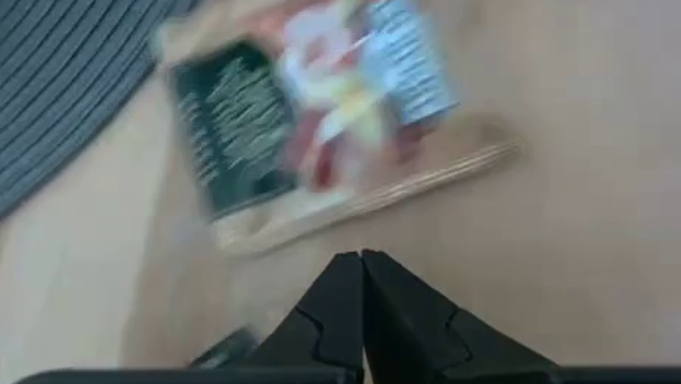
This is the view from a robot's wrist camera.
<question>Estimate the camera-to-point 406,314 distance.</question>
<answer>The camera is 7.5 centimeters from point 406,314.</answer>
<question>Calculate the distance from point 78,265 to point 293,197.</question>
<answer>roughly 6.5 centimeters</answer>
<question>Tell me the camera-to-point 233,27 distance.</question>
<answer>Estimated at 13.4 centimeters.</answer>
